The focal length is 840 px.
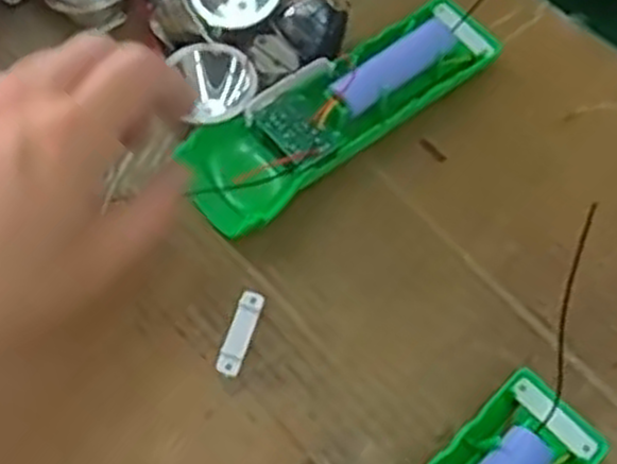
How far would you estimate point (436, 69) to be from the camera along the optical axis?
39.1cm

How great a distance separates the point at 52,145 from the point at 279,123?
133mm

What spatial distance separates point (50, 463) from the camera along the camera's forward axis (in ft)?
1.060

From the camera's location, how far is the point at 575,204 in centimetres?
38.7

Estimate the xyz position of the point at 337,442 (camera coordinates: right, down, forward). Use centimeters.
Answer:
(1.1, 8.2, 33.8)

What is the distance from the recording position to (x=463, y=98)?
0.404 metres

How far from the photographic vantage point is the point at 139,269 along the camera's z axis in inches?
13.88

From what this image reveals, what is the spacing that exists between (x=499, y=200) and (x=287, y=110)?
0.104m

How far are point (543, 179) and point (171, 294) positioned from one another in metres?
0.175

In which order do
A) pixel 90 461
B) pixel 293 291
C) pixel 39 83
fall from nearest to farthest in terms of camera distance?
pixel 39 83
pixel 90 461
pixel 293 291

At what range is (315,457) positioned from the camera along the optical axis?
0.336 m

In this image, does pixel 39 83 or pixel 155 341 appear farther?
pixel 155 341

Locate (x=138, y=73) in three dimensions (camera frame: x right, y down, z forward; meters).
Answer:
(-0.056, -0.052, 0.273)

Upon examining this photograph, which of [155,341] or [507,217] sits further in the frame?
[507,217]

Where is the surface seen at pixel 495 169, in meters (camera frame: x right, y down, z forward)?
(0.084, -0.029, 0.393)

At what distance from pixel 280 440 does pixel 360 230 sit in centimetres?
9.7

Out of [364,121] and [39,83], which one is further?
[364,121]

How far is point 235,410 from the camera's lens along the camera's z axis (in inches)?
13.43

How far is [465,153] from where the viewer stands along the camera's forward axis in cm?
39.5

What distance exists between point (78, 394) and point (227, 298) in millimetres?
73

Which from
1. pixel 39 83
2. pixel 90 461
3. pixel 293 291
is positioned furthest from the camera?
pixel 293 291

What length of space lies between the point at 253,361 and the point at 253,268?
0.040 m

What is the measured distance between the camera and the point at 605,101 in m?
0.406
